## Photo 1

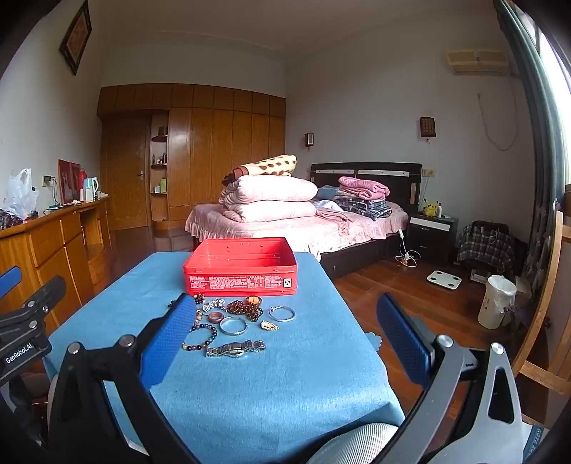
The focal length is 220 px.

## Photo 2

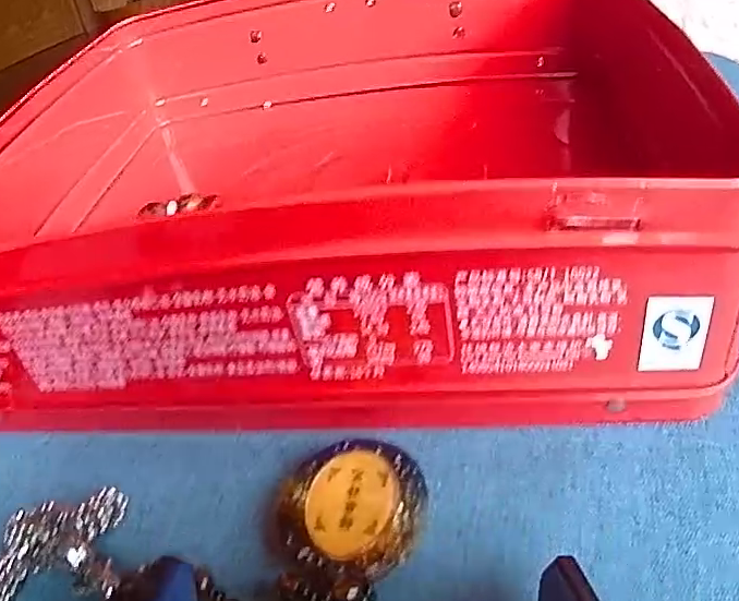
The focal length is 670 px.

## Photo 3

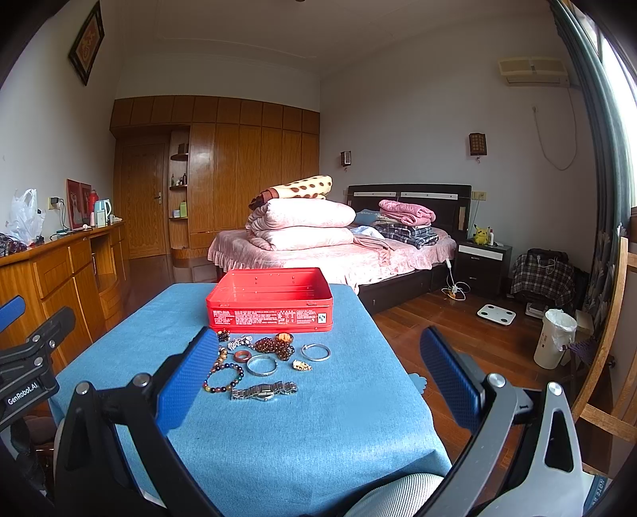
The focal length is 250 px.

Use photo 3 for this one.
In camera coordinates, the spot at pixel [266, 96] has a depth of three hundred forty-one centimetres.
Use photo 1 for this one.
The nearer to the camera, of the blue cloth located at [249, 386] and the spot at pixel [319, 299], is the blue cloth located at [249, 386].
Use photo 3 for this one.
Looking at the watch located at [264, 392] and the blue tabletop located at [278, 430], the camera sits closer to the blue tabletop.
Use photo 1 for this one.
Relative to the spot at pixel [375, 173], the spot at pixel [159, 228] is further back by sixty-three centimetres.
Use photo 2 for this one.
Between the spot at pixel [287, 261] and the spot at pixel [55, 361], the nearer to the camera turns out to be the spot at pixel [287, 261].
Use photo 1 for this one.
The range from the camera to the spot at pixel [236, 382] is twenty-three centimetres.
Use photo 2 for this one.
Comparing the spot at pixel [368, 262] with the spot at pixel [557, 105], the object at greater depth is the spot at pixel [557, 105].
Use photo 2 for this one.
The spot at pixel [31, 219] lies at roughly twenty-five centimetres from the camera.
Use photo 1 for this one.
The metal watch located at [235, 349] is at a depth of twenty-nine centimetres.
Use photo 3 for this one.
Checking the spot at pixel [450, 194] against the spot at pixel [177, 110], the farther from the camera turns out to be the spot at pixel [177, 110].
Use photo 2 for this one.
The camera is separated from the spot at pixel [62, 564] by fifteen centimetres.
